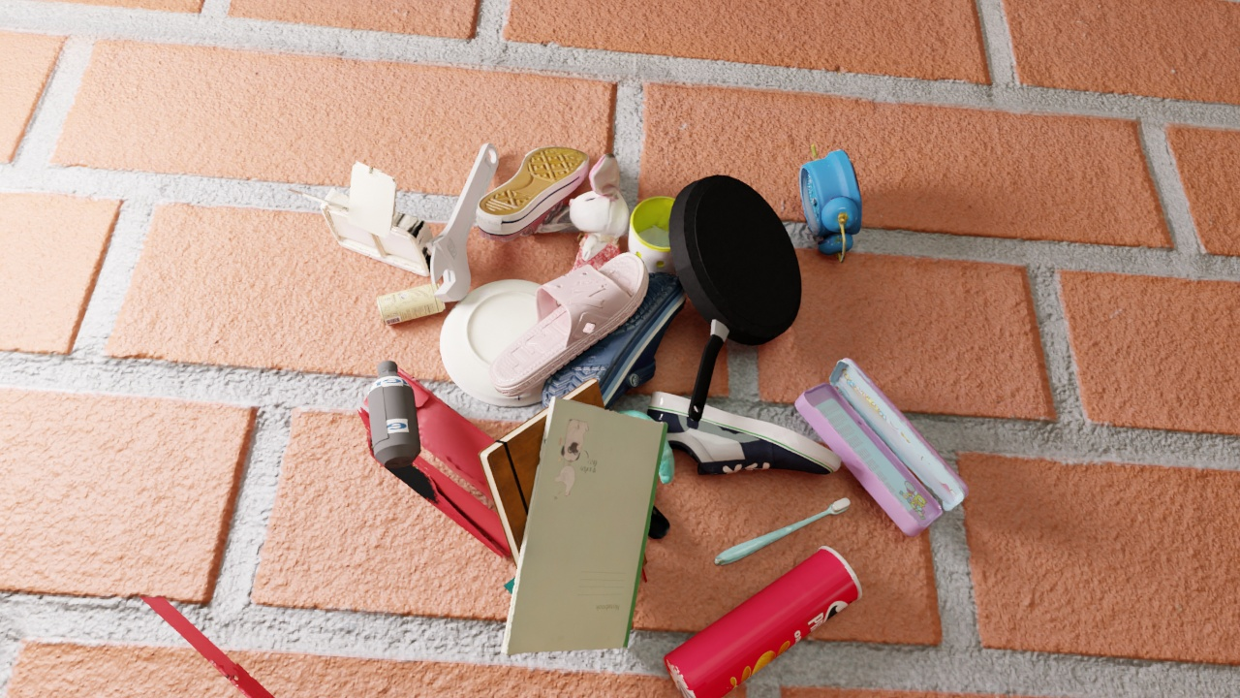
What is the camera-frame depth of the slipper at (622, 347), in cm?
109.4
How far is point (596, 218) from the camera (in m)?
1.11
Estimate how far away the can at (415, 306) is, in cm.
113.4
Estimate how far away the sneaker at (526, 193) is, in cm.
119.2
